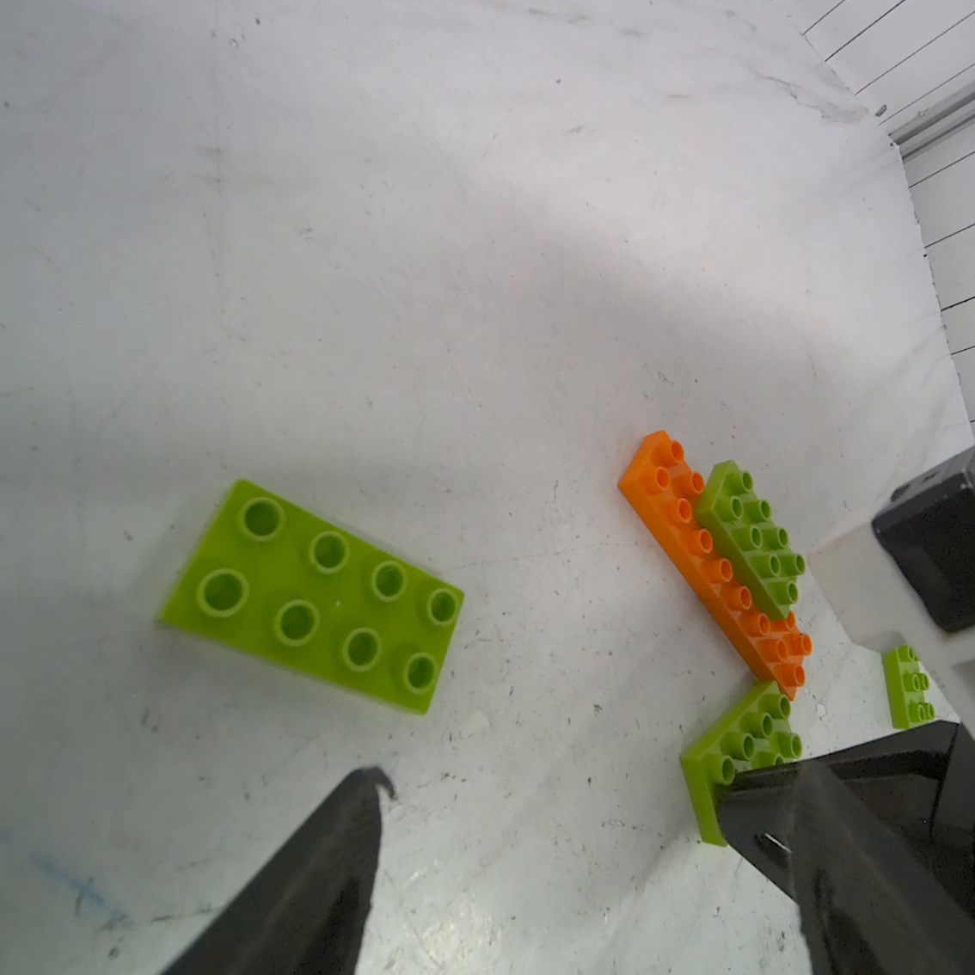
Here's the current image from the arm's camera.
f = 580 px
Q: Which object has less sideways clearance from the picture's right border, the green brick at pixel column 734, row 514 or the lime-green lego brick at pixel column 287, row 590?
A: the green brick
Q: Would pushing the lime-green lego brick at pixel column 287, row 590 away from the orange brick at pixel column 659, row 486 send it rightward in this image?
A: no
